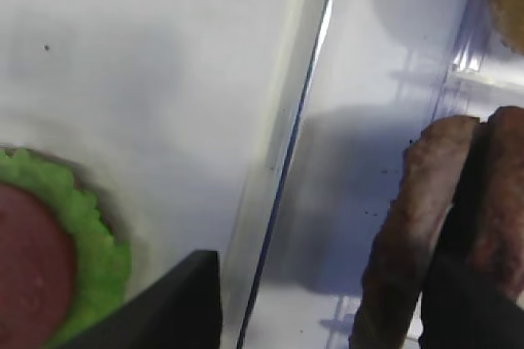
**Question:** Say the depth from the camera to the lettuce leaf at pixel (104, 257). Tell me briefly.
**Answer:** Depth: 0.221m.

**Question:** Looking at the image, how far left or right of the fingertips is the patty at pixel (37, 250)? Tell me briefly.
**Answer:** Just about 0.125m to the left.

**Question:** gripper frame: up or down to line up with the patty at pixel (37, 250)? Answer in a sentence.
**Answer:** To aim directly at the patty at pixel (37, 250), the end effector must shift, in its own frame, down.

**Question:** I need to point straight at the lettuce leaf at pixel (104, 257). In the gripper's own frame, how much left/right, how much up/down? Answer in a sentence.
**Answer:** It's 0.098m to the left and 0.046m down in the gripper's frame.

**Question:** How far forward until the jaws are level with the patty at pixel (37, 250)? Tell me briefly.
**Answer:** Roughly 0.086m ahead of the tips.

